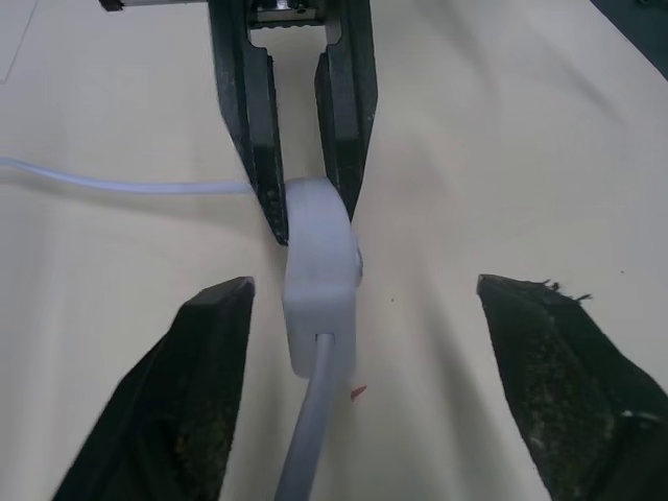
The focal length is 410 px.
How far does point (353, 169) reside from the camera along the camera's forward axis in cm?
11.0

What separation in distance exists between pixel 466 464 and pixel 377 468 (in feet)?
0.09

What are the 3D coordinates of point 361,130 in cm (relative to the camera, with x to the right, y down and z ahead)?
(0.7, -3.2, 11.0)

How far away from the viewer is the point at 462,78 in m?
0.21

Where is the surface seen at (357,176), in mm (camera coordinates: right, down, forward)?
(6, -20, 111)

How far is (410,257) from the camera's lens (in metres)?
0.16

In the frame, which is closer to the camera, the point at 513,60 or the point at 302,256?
the point at 302,256

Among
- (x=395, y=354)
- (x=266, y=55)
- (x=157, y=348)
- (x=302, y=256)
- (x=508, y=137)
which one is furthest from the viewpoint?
(x=508, y=137)

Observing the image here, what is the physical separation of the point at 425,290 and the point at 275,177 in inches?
3.03

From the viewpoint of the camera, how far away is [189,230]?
193mm

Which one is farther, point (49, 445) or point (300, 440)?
point (49, 445)

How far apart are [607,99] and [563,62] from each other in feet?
0.10

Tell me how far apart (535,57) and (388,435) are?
19.7 centimetres

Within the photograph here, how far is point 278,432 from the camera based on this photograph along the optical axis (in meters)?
0.14

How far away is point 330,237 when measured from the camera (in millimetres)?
95

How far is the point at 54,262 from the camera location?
0.662 ft

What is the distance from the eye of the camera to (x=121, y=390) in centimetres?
6.4

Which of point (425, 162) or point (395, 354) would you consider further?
point (425, 162)

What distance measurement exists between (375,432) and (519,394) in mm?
67

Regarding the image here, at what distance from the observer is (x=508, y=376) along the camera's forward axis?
86mm

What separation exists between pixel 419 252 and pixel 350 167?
0.07 meters

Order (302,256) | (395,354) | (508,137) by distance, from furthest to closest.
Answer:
(508,137)
(395,354)
(302,256)

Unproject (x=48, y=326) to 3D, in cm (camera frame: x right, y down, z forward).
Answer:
(-12.9, 3.3, 18.3)
